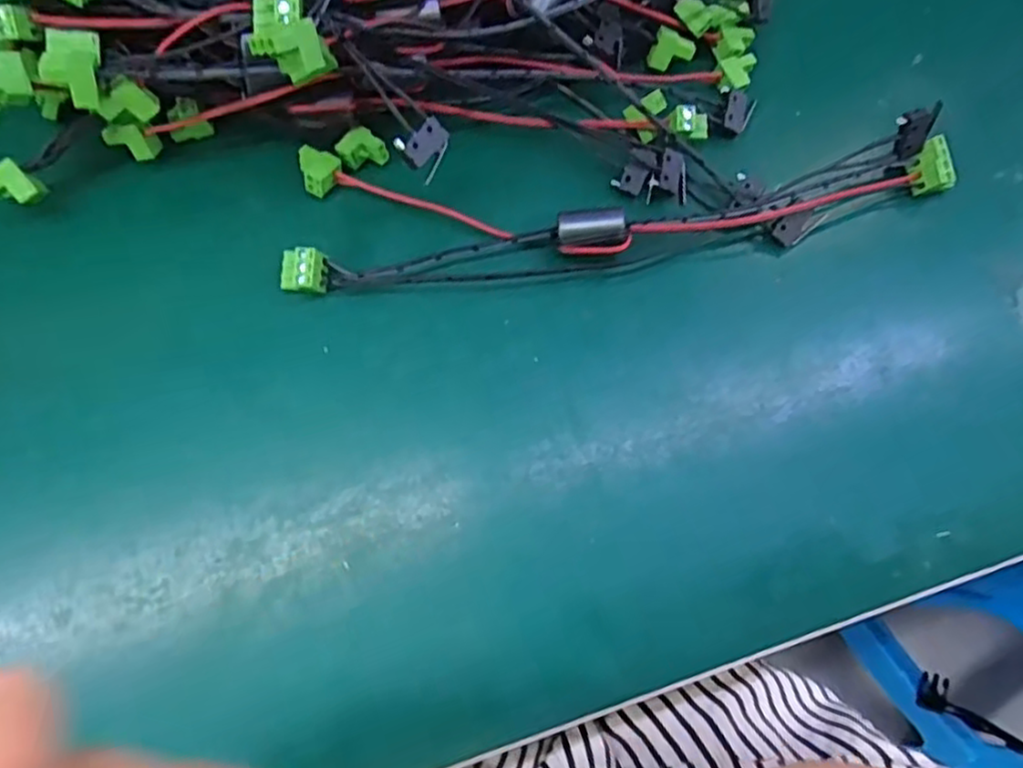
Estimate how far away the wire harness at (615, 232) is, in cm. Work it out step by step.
Endpoints: (284, 291), (946, 147)
Real size ~ 28.7 cm
Apparent size = sqrt((946 - 284)**2 + (291 - 147)**2) = 677 px
Focal length ~ 720 px
Distance from the camera = focal length * real size / apparent size = 720 * 28.7 / 677 = 30.5 cm
